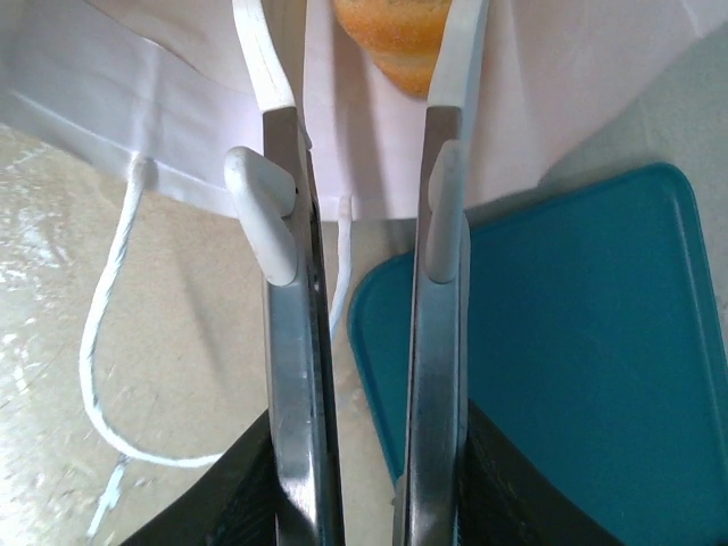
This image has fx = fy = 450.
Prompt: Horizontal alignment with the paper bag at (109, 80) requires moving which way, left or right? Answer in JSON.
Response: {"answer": "left"}

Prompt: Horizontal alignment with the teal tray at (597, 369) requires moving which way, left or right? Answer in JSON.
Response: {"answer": "right"}

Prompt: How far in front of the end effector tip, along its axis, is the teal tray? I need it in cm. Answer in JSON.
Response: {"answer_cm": 16.1}

